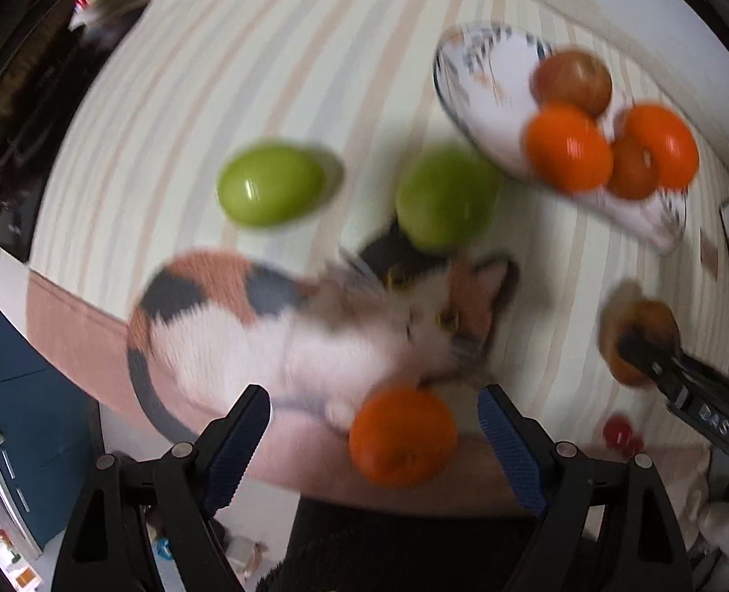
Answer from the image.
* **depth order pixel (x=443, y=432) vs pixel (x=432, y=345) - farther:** pixel (x=432, y=345)
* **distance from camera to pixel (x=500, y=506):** 19.7 cm
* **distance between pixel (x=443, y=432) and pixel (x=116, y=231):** 29.7 cm
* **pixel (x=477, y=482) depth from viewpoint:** 19.6 cm
